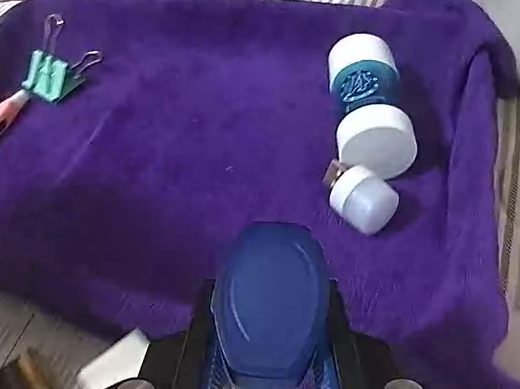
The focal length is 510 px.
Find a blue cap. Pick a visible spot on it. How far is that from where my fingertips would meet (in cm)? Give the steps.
Where the fingertips would meet: at (274, 305), depth ≈ 12.9 cm
Blue cap: at (270, 291), depth ≈ 9.6 cm
Forward = object depth − fingertip depth = 9.6 − 12.9 = -3.3 cm
Right of the fingertips ≈ -0.1 cm
Down from the fingertips ≈ -1.2 cm
Distance = √(forward² + right² + down²) = √((-3.3)² + (-0.1)² + (-1.2)²) = 3.5 cm
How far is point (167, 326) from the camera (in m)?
0.166
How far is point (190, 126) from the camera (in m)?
0.277
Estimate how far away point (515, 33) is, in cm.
24.8
